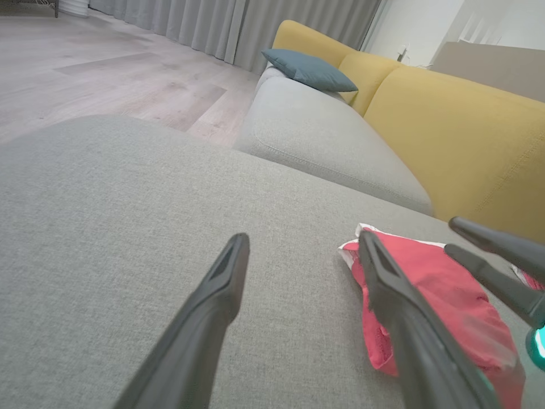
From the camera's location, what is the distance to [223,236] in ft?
0.883

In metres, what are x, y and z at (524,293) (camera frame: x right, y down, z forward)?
(0.151, 0.053, 0.146)

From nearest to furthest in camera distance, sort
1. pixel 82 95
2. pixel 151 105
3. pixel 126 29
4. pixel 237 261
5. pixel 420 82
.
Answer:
1. pixel 237 261
2. pixel 420 82
3. pixel 82 95
4. pixel 151 105
5. pixel 126 29

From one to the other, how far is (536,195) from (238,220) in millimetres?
754

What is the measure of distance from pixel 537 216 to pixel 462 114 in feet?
1.211

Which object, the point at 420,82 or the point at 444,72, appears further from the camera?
the point at 444,72

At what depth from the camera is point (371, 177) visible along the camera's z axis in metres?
0.693

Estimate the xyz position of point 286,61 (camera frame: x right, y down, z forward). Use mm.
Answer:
(85, -850, 1669)

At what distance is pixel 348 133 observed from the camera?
2.933 ft

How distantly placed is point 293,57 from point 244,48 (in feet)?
6.852

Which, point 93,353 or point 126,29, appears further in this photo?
point 126,29

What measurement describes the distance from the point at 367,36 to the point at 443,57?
197.2 cm

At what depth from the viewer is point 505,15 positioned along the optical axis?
4.885 ft

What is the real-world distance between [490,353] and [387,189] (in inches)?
21.45

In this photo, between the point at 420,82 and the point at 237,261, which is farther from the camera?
the point at 420,82

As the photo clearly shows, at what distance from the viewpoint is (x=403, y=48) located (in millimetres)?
2136

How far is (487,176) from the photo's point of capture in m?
0.645

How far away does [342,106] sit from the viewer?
1417 millimetres

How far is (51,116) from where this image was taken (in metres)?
1.102

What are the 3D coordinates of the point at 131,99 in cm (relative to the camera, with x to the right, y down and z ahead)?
(-71.3, -53.2, 149.4)

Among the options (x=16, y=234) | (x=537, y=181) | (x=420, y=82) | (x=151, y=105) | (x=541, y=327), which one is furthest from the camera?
(x=151, y=105)

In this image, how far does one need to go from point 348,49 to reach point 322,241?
113.74 inches

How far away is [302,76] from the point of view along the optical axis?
158.6 cm
